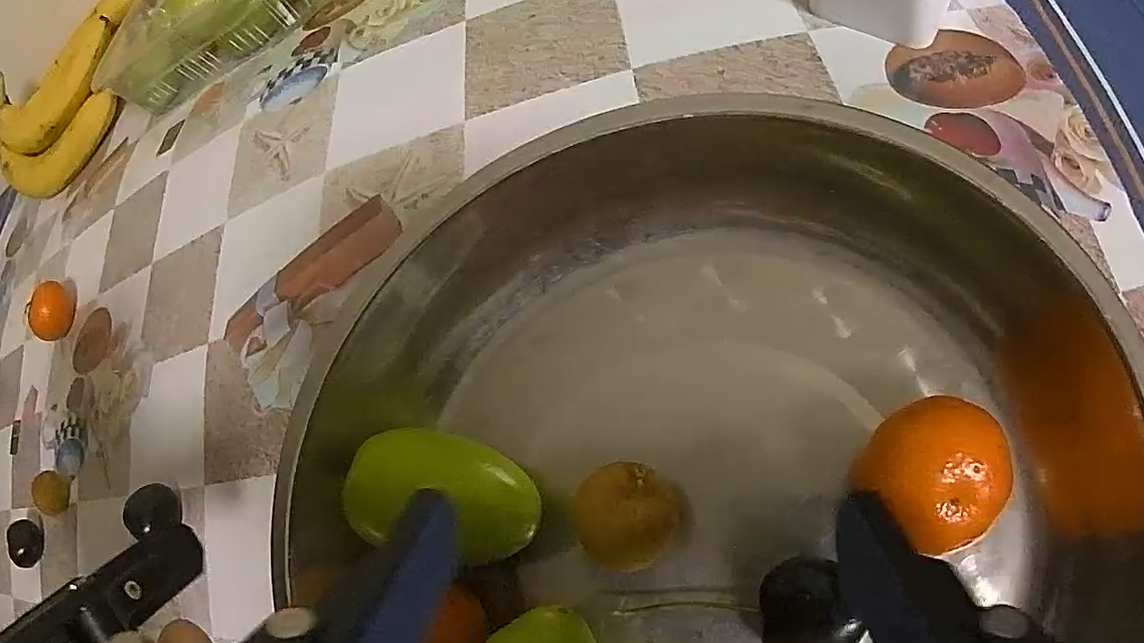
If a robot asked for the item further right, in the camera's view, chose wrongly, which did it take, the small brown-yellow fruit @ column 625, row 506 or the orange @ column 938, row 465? the small brown-yellow fruit
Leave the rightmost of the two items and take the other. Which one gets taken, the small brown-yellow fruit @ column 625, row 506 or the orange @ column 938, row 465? the small brown-yellow fruit
